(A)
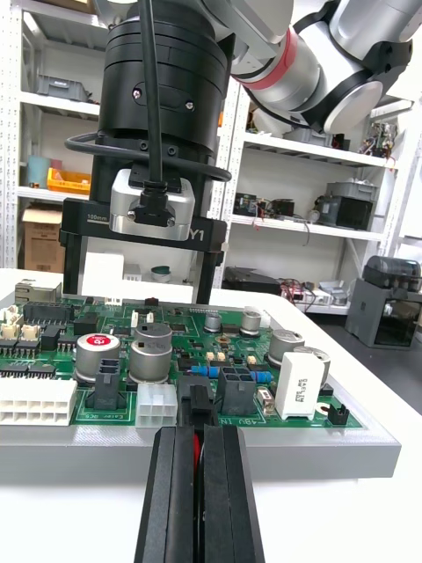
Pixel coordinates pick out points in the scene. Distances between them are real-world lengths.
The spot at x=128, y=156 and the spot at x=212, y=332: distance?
5.0 inches
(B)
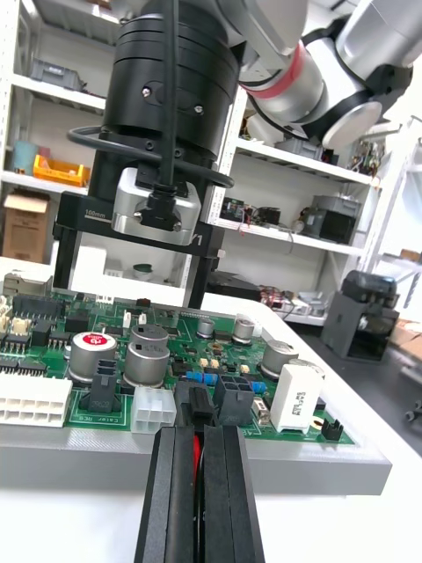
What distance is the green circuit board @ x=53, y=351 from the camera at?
6.7 inches
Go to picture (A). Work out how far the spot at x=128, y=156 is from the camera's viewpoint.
8.7 inches
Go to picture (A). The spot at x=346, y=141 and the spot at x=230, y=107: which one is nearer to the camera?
the spot at x=230, y=107
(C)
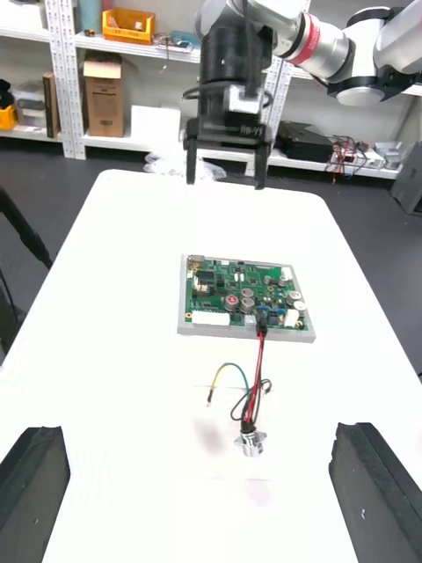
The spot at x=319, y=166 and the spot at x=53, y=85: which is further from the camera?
the spot at x=319, y=166
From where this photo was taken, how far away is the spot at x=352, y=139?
117.8 inches
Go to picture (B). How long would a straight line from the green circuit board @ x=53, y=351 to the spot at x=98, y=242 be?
101.6 inches
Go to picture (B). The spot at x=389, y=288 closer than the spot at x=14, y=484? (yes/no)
no
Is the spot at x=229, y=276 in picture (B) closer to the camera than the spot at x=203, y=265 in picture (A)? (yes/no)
no
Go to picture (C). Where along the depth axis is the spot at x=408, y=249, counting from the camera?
92.9 inches
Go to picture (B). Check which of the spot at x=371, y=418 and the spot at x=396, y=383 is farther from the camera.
the spot at x=396, y=383
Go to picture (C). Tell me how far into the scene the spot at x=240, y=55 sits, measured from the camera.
16.6 inches
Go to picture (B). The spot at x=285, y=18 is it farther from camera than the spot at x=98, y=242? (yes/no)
no
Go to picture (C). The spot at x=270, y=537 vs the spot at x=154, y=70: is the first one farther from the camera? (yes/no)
no
